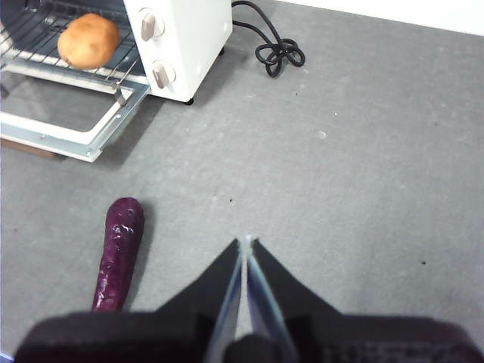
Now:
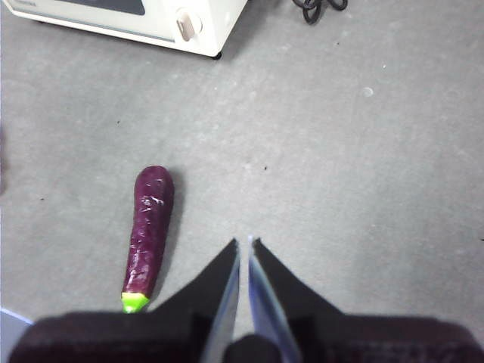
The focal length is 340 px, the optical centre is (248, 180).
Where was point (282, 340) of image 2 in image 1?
on the gripper
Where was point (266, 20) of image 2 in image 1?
[234, 72]
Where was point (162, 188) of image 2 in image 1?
[132, 218]
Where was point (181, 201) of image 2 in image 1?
[151, 231]
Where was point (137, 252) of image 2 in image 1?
[106, 277]
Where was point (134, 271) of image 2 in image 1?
[102, 296]
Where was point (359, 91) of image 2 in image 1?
[314, 134]
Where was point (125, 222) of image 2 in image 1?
[95, 251]
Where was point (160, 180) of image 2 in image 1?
[131, 210]
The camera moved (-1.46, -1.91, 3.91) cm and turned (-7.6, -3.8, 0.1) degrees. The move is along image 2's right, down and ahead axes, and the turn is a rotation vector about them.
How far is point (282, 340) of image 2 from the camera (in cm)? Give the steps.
In image 1: it moves with the camera, so can't triangulate
Depth ≈ 7.7 cm
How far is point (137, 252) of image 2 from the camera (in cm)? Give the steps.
In image 1: (106, 277)
Lens distortion: small
Corrected for the turn = (106, 277) rotated by (7.6, 3.8, -0.1) degrees = (135, 228)
Parallax in y = 228 - 252 = -24 px
Pixels from centre = 228 - 180 = 48 px
Depth = (focal length × move down - pixels from centre × move ahead) / parallax = (340 × (-1.91) - 48 × 3.91) / (-24) = (-649.4 - 187.68) / (-24) = -837.08 / (-24) = 34.9 cm
